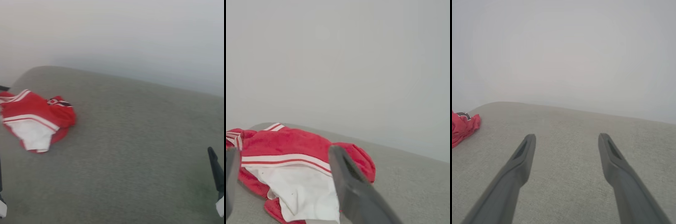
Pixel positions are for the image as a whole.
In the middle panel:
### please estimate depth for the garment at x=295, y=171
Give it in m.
0.279 m

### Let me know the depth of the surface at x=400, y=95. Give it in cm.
66.3 cm

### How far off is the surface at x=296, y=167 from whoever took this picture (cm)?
28.3 cm

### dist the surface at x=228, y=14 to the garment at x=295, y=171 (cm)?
57.4 cm

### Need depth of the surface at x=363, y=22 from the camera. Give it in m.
0.609 m

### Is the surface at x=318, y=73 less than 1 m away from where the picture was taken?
yes

